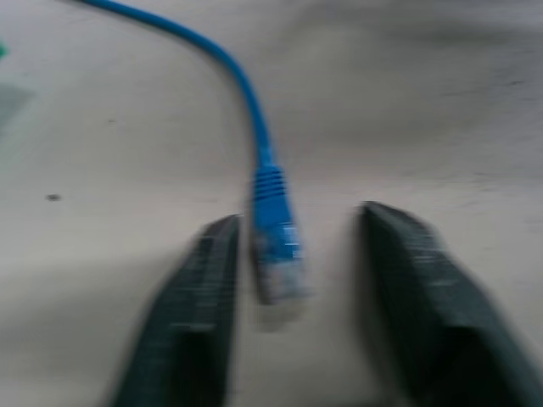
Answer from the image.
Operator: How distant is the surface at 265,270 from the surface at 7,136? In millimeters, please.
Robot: 124 millimeters
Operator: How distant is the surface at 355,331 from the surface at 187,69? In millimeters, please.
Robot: 121 millimeters
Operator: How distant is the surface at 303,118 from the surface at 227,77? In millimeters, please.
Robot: 38 millimeters
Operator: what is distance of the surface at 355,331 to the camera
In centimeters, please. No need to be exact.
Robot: 9 centimeters
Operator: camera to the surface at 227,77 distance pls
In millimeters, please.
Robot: 136 millimeters
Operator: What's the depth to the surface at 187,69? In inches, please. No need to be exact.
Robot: 6 inches
